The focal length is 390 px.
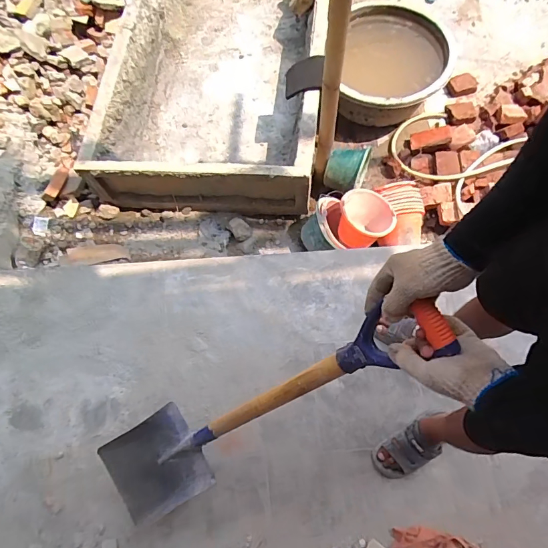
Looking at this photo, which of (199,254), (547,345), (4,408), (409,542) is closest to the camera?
(547,345)

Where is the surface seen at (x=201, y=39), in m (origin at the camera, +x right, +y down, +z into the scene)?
(-0.418, -1.355, 2.255)

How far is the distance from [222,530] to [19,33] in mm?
2097

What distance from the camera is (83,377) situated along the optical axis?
1268 mm

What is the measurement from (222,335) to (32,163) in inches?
47.39

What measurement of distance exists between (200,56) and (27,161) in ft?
3.63

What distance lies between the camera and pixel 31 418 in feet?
4.01

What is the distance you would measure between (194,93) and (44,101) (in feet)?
2.40

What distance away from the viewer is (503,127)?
6.633 ft

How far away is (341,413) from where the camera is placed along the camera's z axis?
4.066 feet

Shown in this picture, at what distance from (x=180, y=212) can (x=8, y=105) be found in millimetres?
844

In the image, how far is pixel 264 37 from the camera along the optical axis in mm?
2375

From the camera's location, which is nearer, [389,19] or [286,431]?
[286,431]

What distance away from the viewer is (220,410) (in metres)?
1.25

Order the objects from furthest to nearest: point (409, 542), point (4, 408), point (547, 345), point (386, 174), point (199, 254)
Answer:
point (386, 174), point (199, 254), point (4, 408), point (409, 542), point (547, 345)

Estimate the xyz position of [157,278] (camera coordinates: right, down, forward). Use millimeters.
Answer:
(-412, 15, 1382)

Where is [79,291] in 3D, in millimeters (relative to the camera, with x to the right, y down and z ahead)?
(-671, 59, 1347)

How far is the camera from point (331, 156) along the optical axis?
1.83 meters

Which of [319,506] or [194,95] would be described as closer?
[319,506]

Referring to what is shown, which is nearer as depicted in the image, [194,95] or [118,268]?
[118,268]

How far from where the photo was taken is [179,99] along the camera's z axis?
2113mm

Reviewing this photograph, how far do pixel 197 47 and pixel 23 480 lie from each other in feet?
7.21

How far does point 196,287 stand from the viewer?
139.0cm
